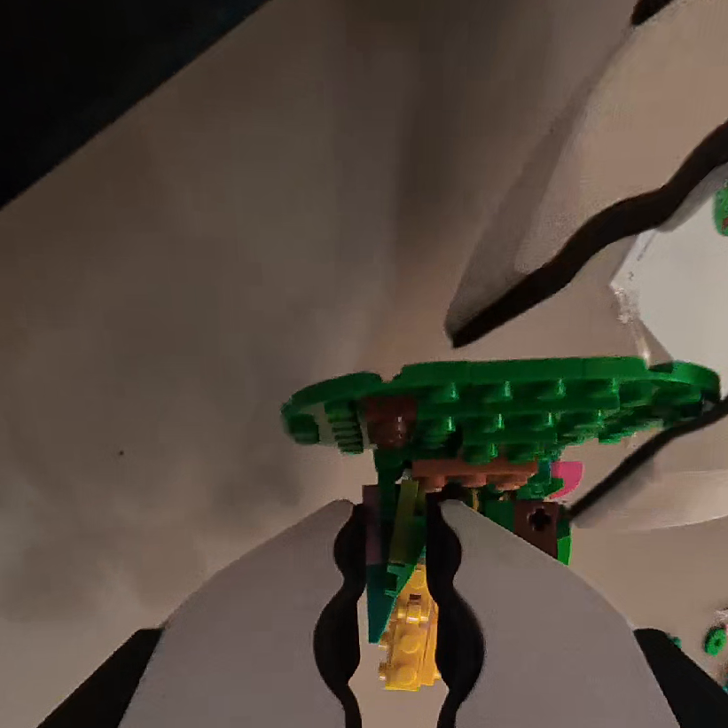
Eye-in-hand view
does the camera sit more than 0.5 meters from the spot at pixel (163, 528)
Reply YES or NO.
=> NO
How far does the bench at (12, 442) lie from the point of view of this shot? No need to be exact. Use a full sentence.
=> The camera's distance to the bench at (12, 442) comes out to 0.19 meters.
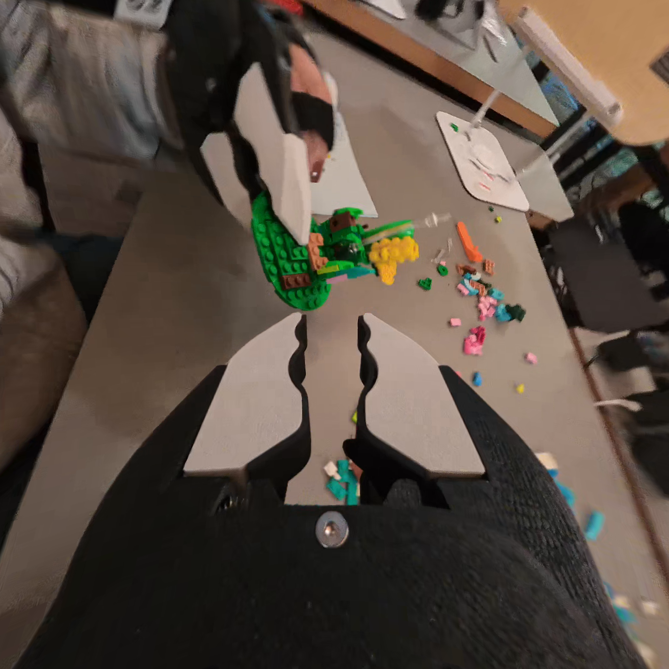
does the camera sit more than 0.4 meters from the grey table at (188, 289)
Reply YES or NO.
=> NO
How far does the white board at (481, 163) lie from the point of view of this shot? No need to be exact. Use a full sentence.
=> The camera's distance to the white board at (481, 163) comes out to 0.53 meters.
